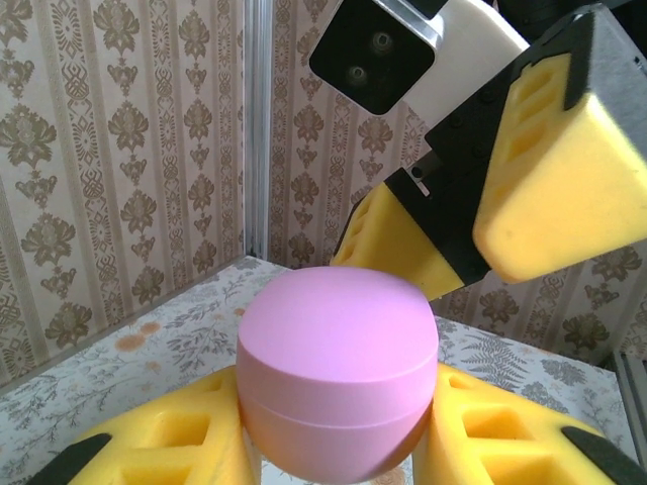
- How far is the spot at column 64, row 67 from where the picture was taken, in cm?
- about 48.7 centimeters
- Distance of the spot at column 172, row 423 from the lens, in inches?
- about 2.7 inches
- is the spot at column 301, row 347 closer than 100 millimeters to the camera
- yes
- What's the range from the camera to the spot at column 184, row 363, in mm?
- about 553 millimeters
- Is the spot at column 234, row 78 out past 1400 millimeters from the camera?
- no
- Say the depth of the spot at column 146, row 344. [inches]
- about 22.9 inches
